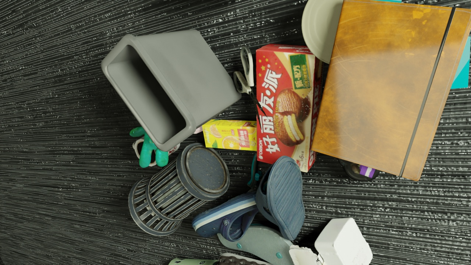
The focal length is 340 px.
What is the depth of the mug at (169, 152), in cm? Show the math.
Opposite edges: (133, 143), (176, 150)
Real size across the line of sight ≈ 11.3 cm
Apparent size = √((176 − 133)² + (150 − 143)²) = 44 px
Distance = focal length × real size ÷ apparent size = 340 × 11.3 ÷ 44 = 87.3 cm
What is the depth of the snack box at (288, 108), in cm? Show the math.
Opposite edges: (302, 45), (302, 172)
Real size across the line of sight ≈ 24.5 cm
Apparent size = 172 − 45 = 127 px
Distance = focal length × real size ÷ apparent size = 340 × 24.5 ÷ 127 = 65.6 cm
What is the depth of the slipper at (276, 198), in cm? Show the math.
Opposite edges: (284, 155), (291, 241)
Real size across the line of sight ≈ 17.7 cm
Apparent size = √((291 − 284)² + (241 − 155)²) = 86 px
Distance = focal length × real size ÷ apparent size = 340 × 17.7 ÷ 86 = 70.0 cm
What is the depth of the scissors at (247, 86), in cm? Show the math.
Opposite edges: (241, 47), (262, 130)
Real size across the line of sight ≈ 16.5 cm
Apparent size = √((262 − 241)² + (130 − 47)²) = 86 px
Distance = focal length × real size ÷ apparent size = 340 × 16.5 ÷ 86 = 65.2 cm
